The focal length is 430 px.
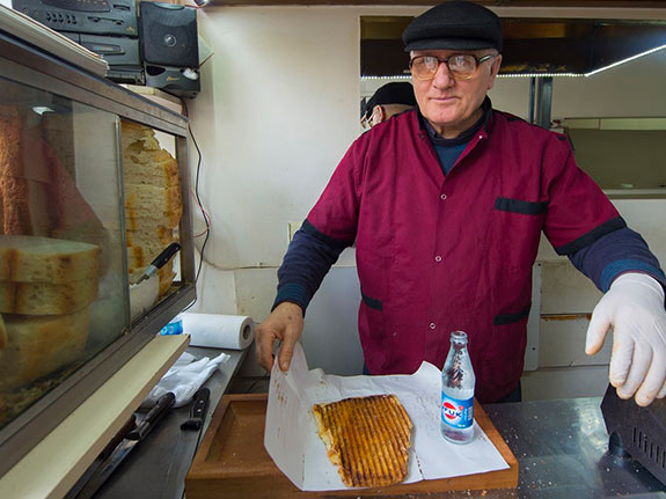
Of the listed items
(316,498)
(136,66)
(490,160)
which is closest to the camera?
(316,498)

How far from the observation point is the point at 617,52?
2.39 m

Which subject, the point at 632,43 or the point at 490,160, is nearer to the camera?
the point at 490,160

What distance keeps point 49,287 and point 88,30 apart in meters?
1.43

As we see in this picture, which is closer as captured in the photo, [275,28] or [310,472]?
[310,472]

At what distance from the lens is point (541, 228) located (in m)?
1.50

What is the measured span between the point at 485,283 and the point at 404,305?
29cm

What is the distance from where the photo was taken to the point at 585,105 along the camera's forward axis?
3.57 meters

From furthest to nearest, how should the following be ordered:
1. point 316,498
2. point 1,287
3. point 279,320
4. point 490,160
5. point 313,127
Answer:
point 313,127
point 490,160
point 279,320
point 316,498
point 1,287

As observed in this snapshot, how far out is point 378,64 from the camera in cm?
240

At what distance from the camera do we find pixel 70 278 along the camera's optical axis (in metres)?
0.77

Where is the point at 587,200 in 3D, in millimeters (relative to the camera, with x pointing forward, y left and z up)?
(1384, -855, 163)

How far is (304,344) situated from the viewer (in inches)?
89.5

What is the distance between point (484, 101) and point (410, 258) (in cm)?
65

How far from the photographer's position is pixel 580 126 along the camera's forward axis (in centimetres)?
359

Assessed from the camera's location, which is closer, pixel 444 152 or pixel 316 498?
pixel 316 498

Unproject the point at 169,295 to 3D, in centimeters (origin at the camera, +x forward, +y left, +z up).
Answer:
(125, 47, -13)

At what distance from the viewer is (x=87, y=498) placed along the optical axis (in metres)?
0.95

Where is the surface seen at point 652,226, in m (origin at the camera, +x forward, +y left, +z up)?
(2.32, -1.81, 0.13)

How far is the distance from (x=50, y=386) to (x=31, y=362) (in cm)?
5

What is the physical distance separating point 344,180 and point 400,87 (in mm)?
781

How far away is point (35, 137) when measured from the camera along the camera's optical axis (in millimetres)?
833

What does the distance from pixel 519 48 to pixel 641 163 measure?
205cm
